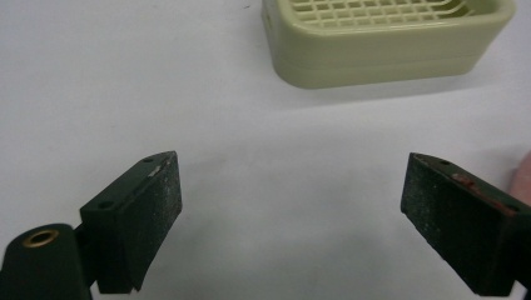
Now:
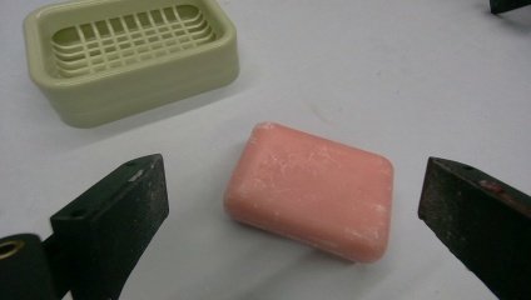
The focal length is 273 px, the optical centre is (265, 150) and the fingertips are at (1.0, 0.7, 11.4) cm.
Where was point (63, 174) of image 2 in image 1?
[282, 134]
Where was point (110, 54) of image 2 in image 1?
[340, 11]
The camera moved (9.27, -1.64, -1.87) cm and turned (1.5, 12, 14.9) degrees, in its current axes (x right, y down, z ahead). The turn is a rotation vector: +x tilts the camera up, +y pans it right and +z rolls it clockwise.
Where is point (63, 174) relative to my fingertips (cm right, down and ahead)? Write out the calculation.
Match in image 1: (282, 134)
Lens distortion: small
Corrected for the turn = (282, 134) rotated by (-1.5, -12, -14.9) degrees = (221, 145)
Shift in x = 221 - 63 = 158 px
Pixels from centre = 221 - 265 = -44 px
Depth = (focal length · move right - pixels from centre · move ahead) / shift = (273 · 9.27 - (-44) · (-1.87)) / 158 = (2530.71 - 82.28) / 158 = 2448.43 / 158 = 15.5 cm
Right of the camera = (x - centre x) · depth / focal length = (63 - 265) · 15.5 / 273 = -11.5 cm
Down from the camera = (y - centre y) · depth / focal length = (174 - 150) · 15.5 / 273 = 1.4 cm
Offset = (right, down, depth) - fingertips = (-11.5, 1.4, 15.5) - (1.0, 0.7, 11.4) = (-12.5, 0.7, 4.1) cm
Between the fingers? no
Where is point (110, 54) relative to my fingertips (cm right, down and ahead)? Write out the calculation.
Match in image 1: (340, 11)
Lens distortion: small
Corrected for the turn = (340, 11) rotated by (-1.5, -12, -14.9) degrees = (245, 16)
Shift in x = 245 - 110 = 135 px
Pixels from centre = 245 - 265 = -20 px
Depth = (focal length · move right - pixels from centre · move ahead) / shift = (273 · 9.27 - (-20) · (-1.87)) / 135 = (2530.71 - 37.4) / 135 = 2493.31 / 135 = 18.5 cm
Right of the camera ≈ -10.7 cm
Down from the camera ≈ -6.6 cm
Offset = (right, down, depth) - fingertips = (-10.7, -6.6, 18.5) - (1.0, 0.7, 11.4) = (-11.7, -7.3, 7.1) cm
Between the fingers? no
